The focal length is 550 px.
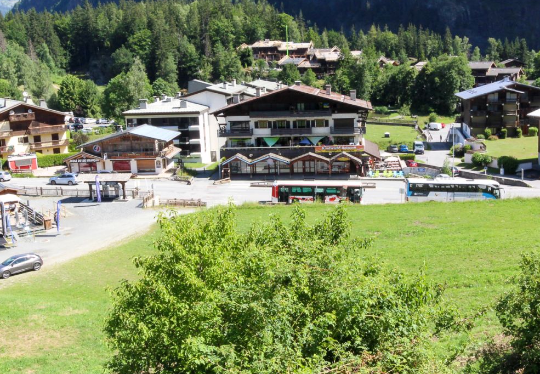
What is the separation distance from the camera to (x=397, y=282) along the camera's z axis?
13.1m

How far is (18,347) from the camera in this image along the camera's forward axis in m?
21.3

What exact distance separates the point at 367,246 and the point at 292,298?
5050 mm

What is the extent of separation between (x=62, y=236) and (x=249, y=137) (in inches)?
1080

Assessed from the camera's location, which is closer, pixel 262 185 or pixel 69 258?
pixel 69 258

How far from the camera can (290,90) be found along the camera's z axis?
2446 inches

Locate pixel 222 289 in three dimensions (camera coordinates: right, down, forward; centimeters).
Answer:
(-110, 240, 1316)

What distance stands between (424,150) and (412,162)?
9.06 metres

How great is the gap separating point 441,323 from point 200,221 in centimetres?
759

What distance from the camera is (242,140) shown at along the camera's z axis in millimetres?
64187

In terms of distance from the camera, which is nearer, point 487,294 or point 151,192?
point 487,294

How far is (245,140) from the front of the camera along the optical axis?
6411 centimetres

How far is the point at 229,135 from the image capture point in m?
63.5

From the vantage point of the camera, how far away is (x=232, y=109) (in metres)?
63.4

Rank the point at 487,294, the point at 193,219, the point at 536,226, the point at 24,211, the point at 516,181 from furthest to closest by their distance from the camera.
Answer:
the point at 516,181 > the point at 24,211 > the point at 536,226 > the point at 487,294 > the point at 193,219

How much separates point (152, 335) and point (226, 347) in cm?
241

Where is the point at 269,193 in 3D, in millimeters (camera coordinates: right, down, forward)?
(-37, 599, 53465)

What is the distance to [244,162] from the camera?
61.1 meters

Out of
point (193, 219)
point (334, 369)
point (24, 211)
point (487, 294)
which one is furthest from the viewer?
point (24, 211)

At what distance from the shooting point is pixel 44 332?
22598 mm

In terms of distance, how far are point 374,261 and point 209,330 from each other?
4.60m

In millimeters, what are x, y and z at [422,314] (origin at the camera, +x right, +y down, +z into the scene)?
(3371, 2818, 12181)
